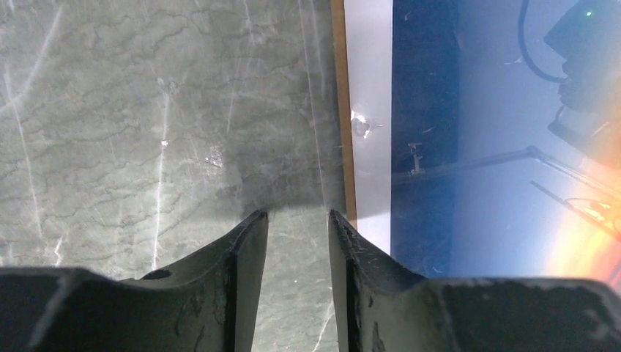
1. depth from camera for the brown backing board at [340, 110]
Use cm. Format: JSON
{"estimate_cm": 12.9}
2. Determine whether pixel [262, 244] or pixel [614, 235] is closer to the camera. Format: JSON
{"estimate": "pixel [262, 244]"}
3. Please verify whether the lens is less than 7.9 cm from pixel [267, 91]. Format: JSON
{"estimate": false}
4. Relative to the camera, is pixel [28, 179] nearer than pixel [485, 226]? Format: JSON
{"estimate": true}
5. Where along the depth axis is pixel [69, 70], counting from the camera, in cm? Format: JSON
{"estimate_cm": 11.3}
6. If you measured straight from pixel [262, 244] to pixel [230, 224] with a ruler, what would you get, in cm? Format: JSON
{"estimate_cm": 2.9}
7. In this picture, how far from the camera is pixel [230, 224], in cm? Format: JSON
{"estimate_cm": 15.3}
